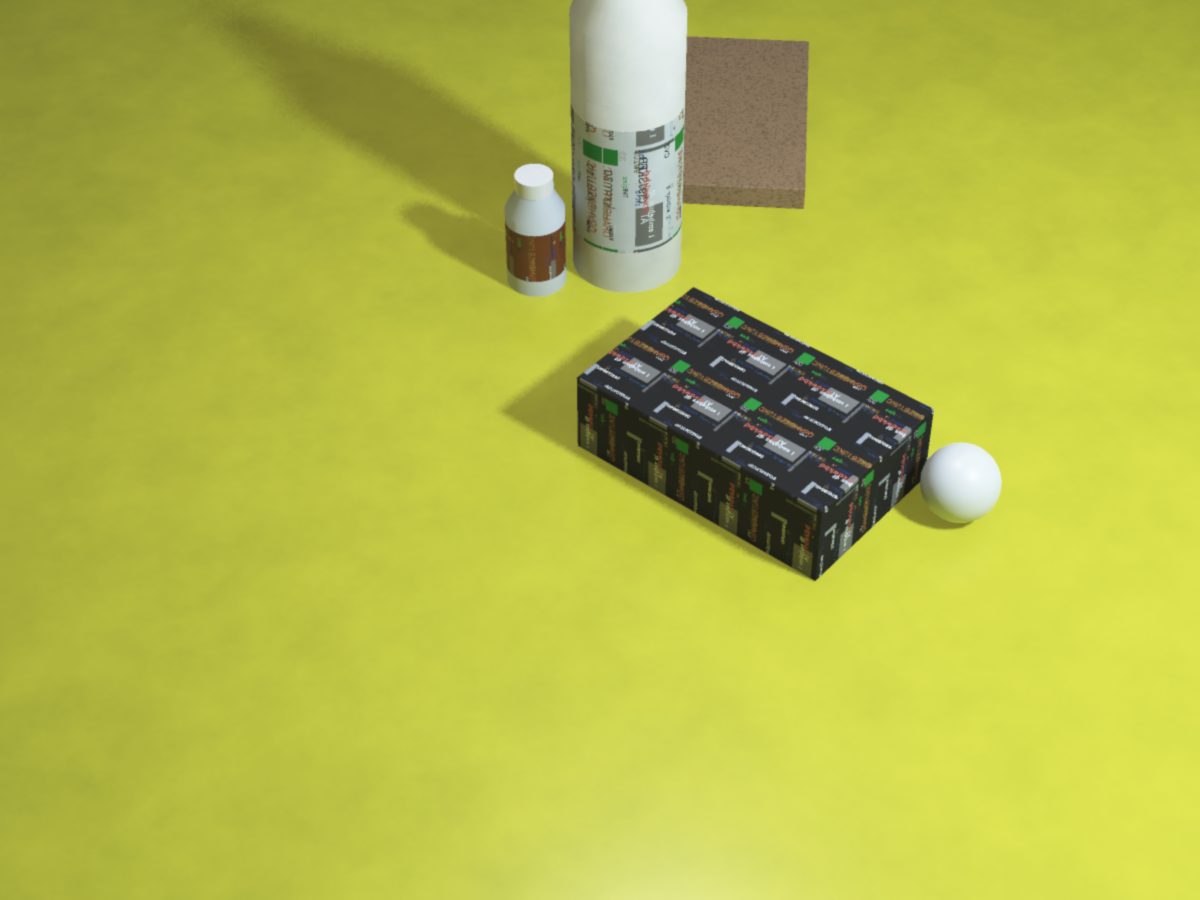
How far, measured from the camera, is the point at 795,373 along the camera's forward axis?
1.559 metres

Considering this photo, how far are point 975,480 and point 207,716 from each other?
0.547 meters

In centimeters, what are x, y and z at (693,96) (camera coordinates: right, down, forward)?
(8.2, -31.1, 190.5)

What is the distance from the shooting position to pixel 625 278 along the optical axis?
5.668 ft

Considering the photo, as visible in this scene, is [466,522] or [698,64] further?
[698,64]

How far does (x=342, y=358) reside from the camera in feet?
5.510

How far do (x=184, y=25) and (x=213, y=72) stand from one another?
3.48 inches

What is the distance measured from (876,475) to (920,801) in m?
0.247

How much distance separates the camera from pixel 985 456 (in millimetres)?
1518

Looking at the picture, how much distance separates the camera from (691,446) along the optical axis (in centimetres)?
151.2

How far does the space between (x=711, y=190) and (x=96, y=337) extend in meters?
0.518

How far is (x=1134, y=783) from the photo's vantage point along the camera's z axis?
1372 millimetres

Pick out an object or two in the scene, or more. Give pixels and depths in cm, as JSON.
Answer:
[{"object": "box", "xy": [754, 430], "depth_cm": 151.5}, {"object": "ball", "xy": [960, 482], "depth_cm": 150.5}]

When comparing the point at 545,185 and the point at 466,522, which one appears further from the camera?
the point at 545,185

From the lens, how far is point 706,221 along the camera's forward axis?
1806 millimetres

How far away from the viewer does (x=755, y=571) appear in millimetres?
1510

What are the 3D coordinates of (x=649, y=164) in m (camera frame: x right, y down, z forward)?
(0.038, -0.218, 1.656)

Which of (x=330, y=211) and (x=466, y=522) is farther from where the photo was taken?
(x=330, y=211)
